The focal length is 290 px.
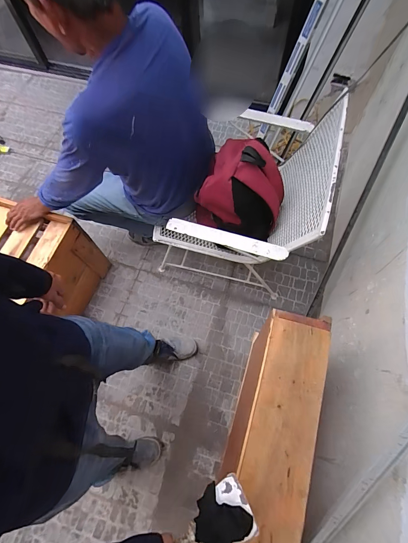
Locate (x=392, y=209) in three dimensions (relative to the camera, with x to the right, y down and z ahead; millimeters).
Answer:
(573, -190, 854)

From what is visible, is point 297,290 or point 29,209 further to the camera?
point 297,290

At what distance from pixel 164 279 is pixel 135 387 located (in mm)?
502

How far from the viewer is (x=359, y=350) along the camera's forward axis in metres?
0.813

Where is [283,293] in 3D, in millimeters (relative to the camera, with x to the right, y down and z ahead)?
(381, 102, 1358)

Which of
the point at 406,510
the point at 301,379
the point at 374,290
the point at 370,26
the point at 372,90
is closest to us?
the point at 406,510

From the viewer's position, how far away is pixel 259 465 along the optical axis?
0.582m

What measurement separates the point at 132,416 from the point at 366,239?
1.132 m

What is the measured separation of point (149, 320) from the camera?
1343mm

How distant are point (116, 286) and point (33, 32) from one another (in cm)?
192.9

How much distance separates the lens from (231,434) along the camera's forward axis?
3.762 feet

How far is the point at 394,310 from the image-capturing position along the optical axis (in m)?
0.690

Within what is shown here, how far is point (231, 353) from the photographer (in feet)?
4.156

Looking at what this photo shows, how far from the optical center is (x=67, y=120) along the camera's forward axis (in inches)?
27.10

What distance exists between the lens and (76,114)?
0.682m

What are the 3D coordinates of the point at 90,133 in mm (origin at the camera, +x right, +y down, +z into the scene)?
(-279, -342, 705)

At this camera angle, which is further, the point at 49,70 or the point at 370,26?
the point at 49,70

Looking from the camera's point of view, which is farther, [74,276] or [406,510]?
[74,276]

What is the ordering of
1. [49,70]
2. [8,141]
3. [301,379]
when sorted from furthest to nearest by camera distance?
[49,70]
[8,141]
[301,379]

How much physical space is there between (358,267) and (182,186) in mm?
673

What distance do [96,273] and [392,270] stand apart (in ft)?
3.894

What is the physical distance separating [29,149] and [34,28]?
87.3 cm

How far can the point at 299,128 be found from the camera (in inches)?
40.20
